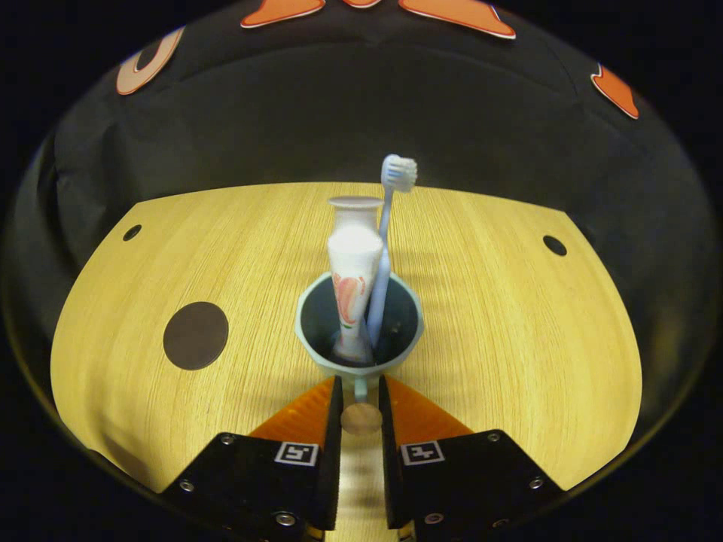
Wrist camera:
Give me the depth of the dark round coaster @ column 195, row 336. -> 20.4 centimeters
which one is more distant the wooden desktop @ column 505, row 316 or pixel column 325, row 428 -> The wooden desktop @ column 505, row 316
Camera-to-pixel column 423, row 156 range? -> 32.7 centimeters
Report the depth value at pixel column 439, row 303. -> 24.5 centimeters
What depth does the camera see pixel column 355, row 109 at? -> 26.5 centimeters
